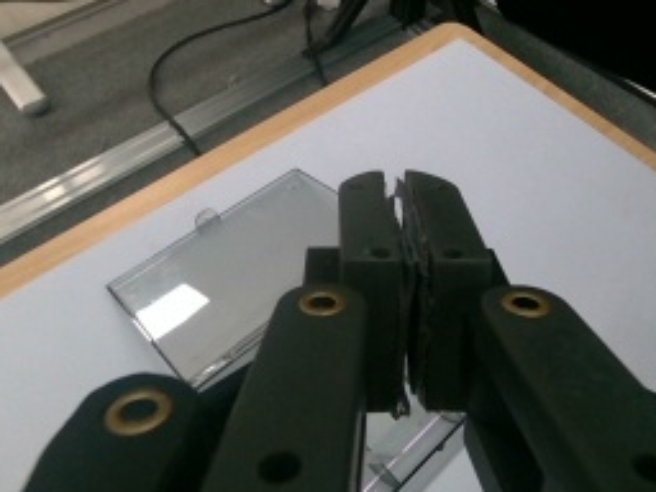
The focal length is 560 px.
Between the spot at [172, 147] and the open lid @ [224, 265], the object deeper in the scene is the spot at [172, 147].
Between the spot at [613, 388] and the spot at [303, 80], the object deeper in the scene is the spot at [303, 80].
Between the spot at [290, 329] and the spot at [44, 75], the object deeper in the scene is the spot at [44, 75].
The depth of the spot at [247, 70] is 1.5 metres.
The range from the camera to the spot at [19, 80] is 1.4 metres.
